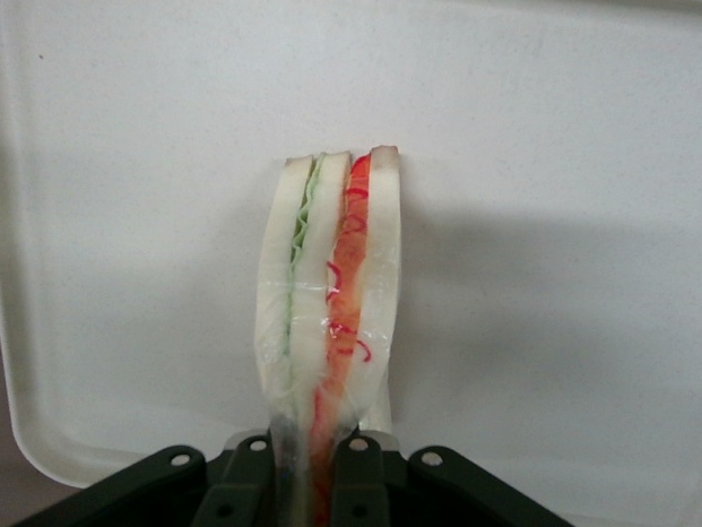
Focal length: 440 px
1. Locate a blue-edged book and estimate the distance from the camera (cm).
Blue-edged book not visible.
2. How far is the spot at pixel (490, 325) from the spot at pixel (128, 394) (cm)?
19.3
